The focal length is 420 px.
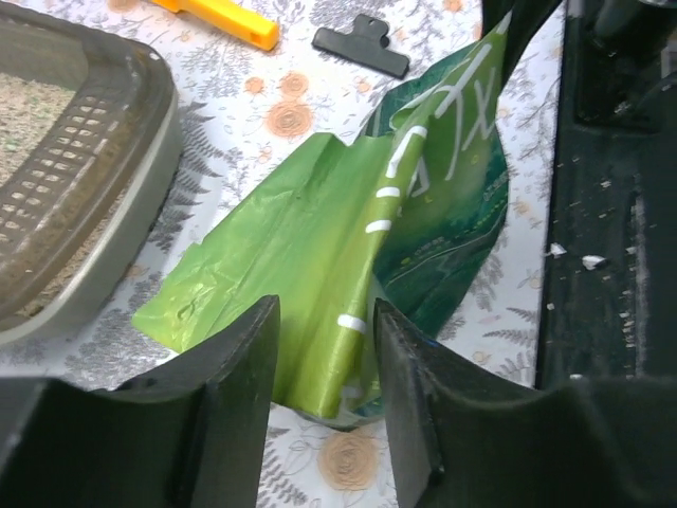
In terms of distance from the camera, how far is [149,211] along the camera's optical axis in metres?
0.334

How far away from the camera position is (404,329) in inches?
4.26

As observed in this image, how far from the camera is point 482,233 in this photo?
21.1 cm

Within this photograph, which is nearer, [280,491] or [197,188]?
[280,491]

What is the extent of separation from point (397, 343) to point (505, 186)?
145 millimetres

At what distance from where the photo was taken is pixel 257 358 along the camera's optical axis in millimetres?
104

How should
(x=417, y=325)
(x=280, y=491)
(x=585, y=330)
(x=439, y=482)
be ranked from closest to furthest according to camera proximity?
(x=439, y=482) < (x=417, y=325) < (x=280, y=491) < (x=585, y=330)

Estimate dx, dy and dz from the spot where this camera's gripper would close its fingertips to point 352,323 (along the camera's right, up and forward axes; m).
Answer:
(0.008, -0.001, -0.028)

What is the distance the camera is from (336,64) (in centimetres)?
40.7

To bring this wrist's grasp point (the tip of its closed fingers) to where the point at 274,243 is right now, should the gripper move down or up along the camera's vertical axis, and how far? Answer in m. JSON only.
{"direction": "up", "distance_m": 0.024}

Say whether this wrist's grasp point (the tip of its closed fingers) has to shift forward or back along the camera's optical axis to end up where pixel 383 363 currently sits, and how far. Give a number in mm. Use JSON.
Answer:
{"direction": "back", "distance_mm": 35}

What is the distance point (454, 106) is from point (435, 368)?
0.101m

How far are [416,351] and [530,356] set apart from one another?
0.242 meters

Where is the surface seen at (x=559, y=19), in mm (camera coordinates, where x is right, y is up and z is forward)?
(227, 236, 406)

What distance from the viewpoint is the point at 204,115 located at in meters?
0.396

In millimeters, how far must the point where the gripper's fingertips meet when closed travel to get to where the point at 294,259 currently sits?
26

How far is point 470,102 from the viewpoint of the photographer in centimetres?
15.2

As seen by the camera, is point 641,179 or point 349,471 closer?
point 349,471

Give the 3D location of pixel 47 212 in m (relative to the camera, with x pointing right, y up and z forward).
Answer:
(-0.188, 0.030, 0.272)

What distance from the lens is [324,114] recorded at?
1.265 ft

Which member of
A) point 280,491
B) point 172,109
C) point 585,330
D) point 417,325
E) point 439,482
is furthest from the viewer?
point 172,109

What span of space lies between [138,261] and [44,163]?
0.322 feet

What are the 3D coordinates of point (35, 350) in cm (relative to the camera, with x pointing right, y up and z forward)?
(-23.4, -7.4, 32.5)

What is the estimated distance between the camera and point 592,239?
0.325m

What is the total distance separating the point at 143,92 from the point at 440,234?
0.253 metres

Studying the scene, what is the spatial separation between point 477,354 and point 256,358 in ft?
0.775

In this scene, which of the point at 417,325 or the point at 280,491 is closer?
the point at 417,325
